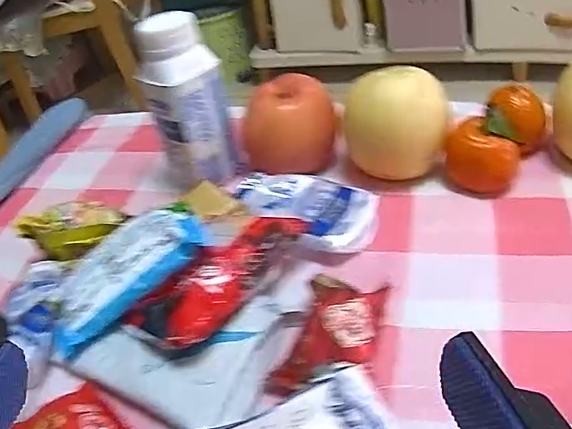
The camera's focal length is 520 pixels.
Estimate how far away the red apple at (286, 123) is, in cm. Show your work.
True size ≈ 6.8 cm
Endpoints: (242, 123), (336, 123)
Apparent size = 336 - 242 = 94 px
Depth = focal length * true size / apparent size = 520 * 6.8 / 94 = 37.6 cm
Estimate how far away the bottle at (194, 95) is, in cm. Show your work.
True size ≈ 5.5 cm
Endpoints: (151, 112), (223, 85)
Apparent size = sqrt((223 - 151)^2 + (112 - 85)^2) = 77 px
Depth = focal length * true size / apparent size = 520 * 5.5 / 77 = 37.1 cm
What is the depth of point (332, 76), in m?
1.472
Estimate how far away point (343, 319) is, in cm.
24.2
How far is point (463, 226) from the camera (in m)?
0.309
